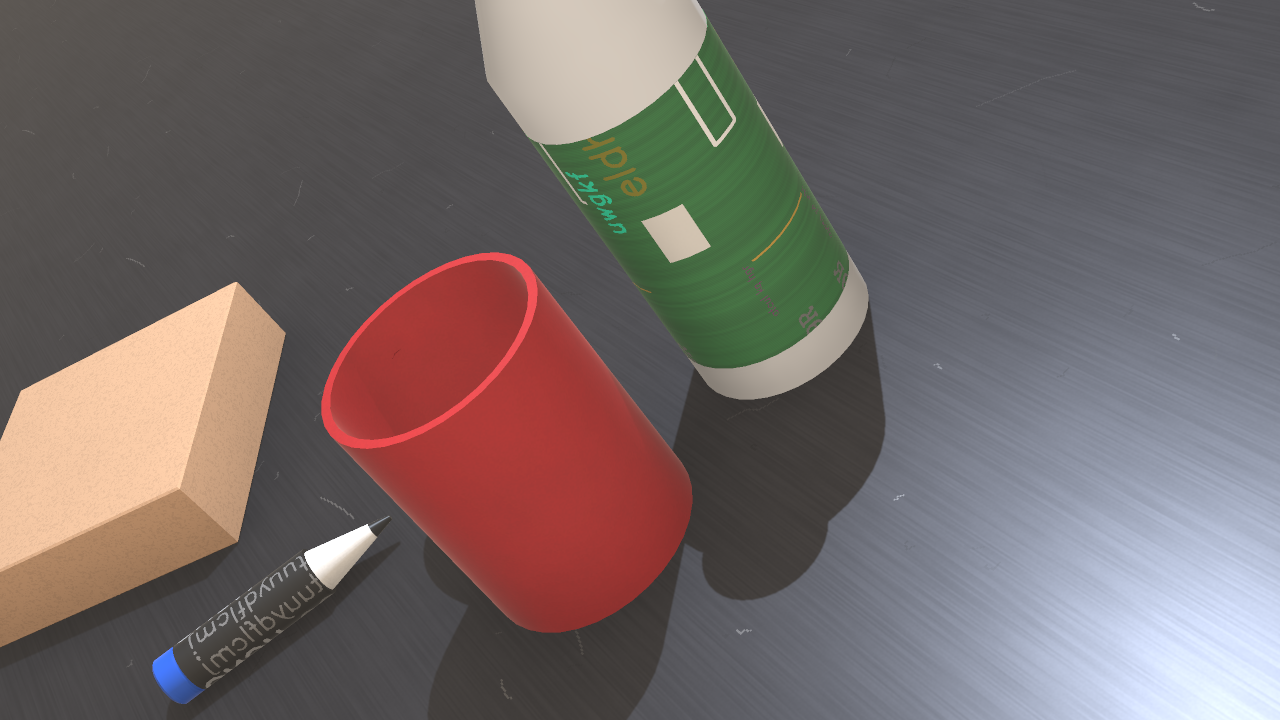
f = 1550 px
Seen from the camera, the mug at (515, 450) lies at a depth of 16.2 inches.
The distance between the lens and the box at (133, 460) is 23.2 inches.
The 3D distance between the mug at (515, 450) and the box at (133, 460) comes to 9.4 inches.
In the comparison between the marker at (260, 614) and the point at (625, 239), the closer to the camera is the point at (625, 239).
